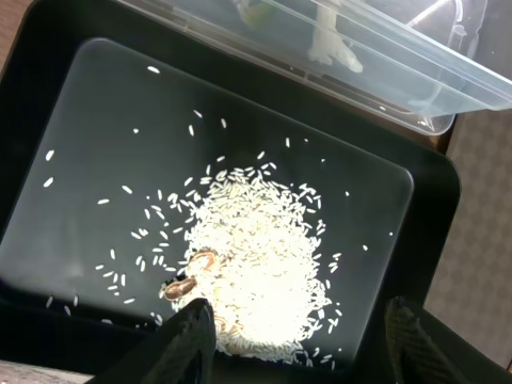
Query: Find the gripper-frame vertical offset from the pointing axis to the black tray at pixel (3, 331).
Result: down: 7.5 cm
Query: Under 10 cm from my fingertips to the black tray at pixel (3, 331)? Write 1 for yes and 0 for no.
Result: 0
